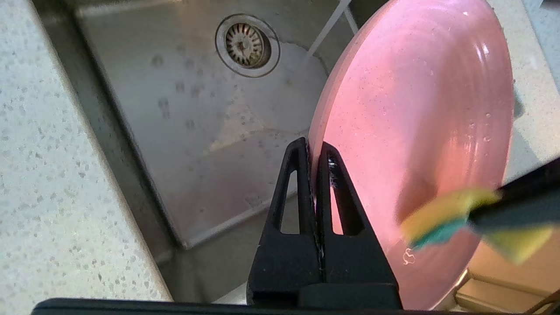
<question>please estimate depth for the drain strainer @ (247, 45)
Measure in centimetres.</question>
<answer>47.4 cm</answer>
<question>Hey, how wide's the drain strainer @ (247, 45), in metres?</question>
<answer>0.109 m</answer>
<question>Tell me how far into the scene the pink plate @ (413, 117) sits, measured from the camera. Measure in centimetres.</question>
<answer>17.8 cm</answer>
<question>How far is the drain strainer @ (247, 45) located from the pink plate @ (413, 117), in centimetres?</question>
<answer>36.5 cm</answer>
